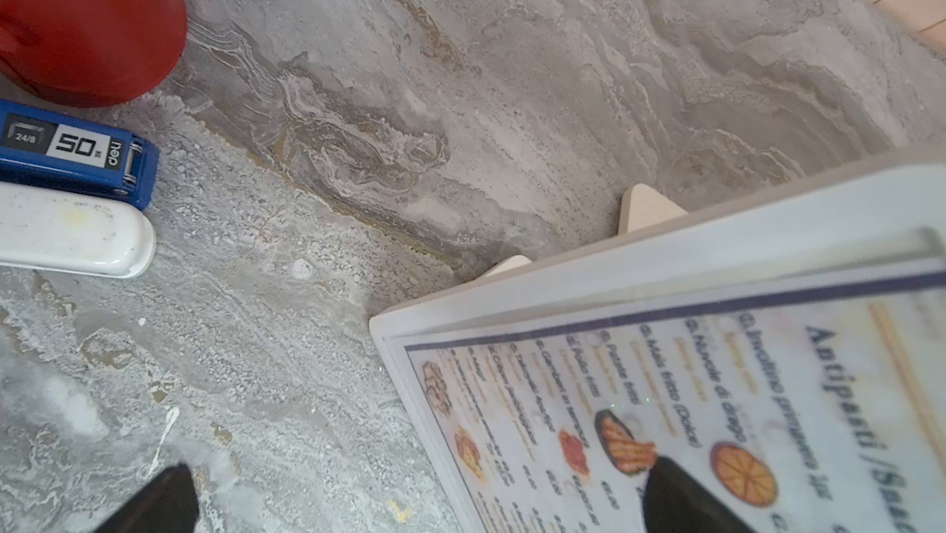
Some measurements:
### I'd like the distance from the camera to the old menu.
around 4.6 inches

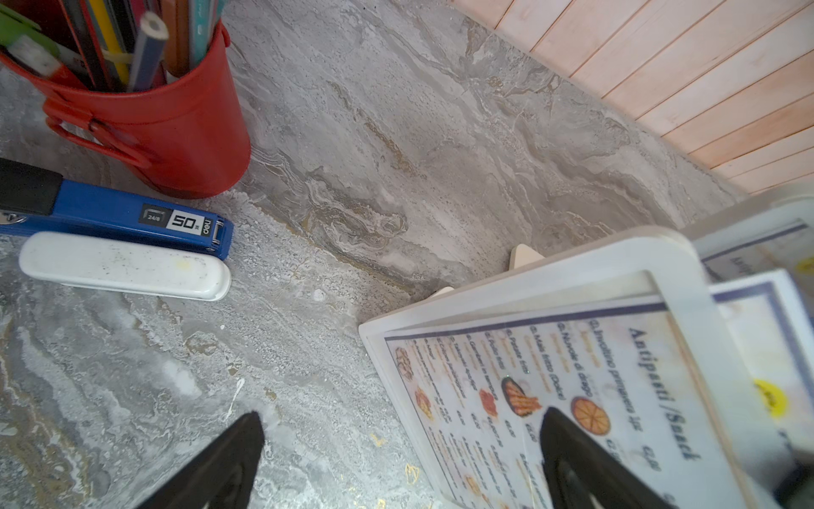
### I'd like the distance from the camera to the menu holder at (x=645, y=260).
around 3.0 inches

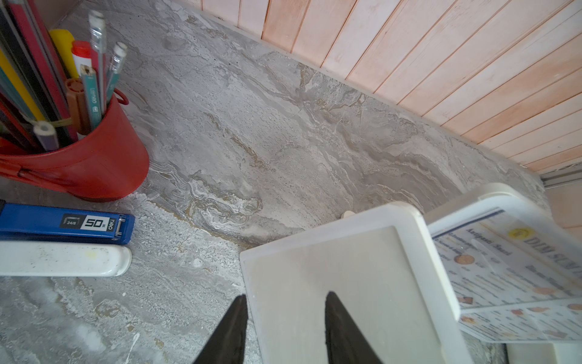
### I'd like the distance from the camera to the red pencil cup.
around 7.2 inches

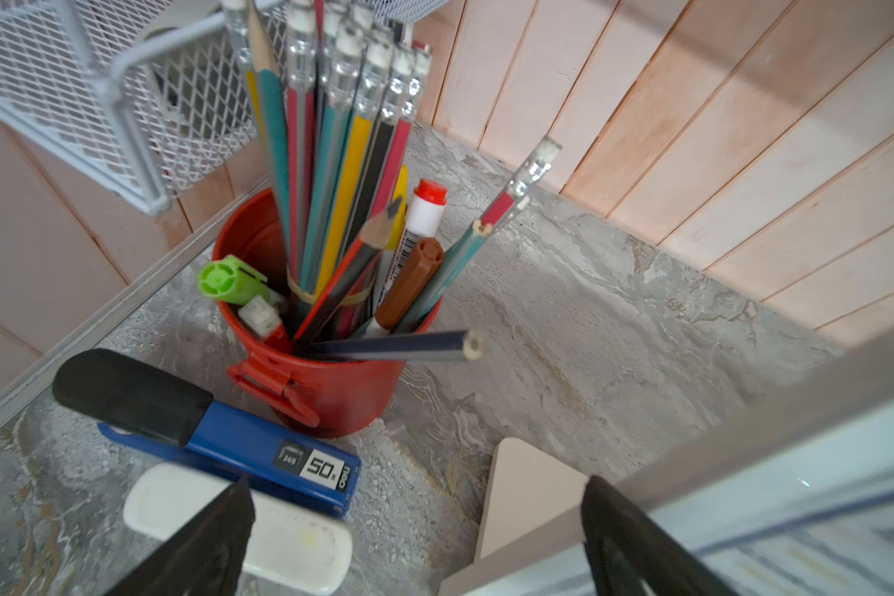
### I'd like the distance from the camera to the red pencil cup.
around 6.3 inches

